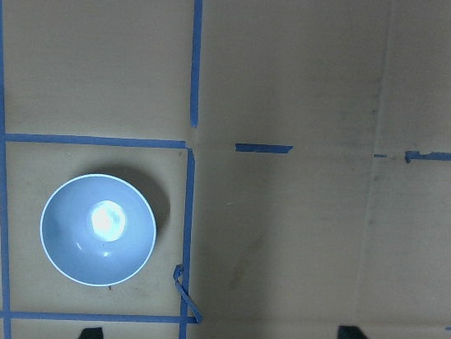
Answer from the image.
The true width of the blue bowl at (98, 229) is 13.6 cm.
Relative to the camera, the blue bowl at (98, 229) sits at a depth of 49.6 cm.
